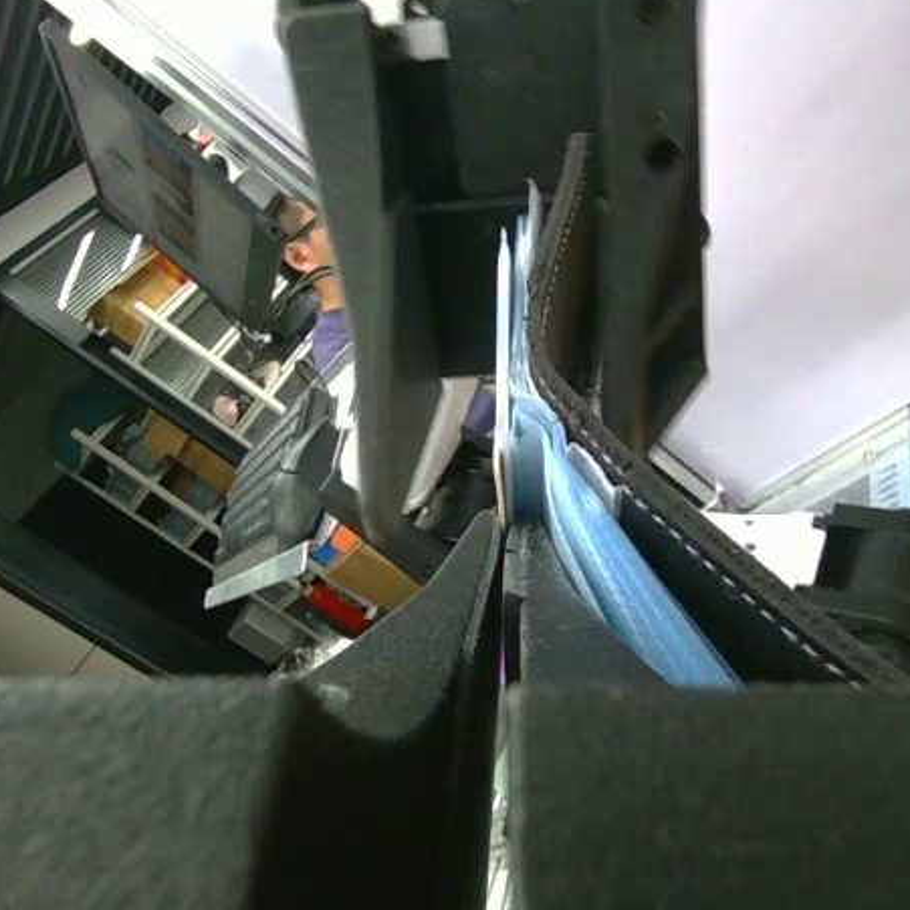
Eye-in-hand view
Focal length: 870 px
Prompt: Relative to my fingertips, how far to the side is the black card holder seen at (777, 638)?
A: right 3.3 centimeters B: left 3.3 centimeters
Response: A: right 3.3 centimeters

